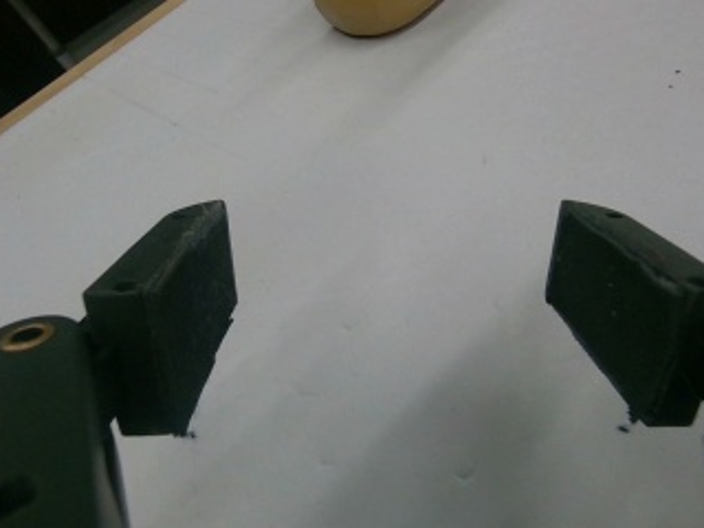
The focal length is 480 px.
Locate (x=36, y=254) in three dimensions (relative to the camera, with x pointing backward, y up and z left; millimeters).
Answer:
(-231, 5, 151)

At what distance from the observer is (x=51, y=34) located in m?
1.353

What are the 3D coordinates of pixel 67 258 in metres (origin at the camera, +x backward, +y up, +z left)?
(-0.221, 0.003, 0.130)

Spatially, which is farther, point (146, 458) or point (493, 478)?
point (146, 458)

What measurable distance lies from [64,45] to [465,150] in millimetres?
1599

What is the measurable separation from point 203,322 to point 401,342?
2.51 inches

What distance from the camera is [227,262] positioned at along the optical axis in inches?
4.33

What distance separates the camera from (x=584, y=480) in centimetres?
10.4

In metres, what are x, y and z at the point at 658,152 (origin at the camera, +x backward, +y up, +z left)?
(-0.149, 0.036, -0.099)

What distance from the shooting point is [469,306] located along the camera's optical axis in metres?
0.139

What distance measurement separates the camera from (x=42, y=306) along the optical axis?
0.673 ft

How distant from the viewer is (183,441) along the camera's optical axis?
144mm

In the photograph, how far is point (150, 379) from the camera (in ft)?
0.256

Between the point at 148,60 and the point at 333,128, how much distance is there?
0.197 meters

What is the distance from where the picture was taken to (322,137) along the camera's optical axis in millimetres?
213

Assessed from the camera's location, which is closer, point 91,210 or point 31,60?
point 91,210

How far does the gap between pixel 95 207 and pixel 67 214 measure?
1.8cm

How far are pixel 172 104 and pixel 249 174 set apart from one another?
0.342 feet

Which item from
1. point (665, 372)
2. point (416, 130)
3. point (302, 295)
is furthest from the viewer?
point (416, 130)

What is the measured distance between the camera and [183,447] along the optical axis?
142 millimetres

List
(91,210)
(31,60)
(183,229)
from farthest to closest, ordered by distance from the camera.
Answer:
(31,60), (91,210), (183,229)

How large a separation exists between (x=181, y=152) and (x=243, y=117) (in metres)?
0.036

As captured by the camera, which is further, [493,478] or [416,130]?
[416,130]
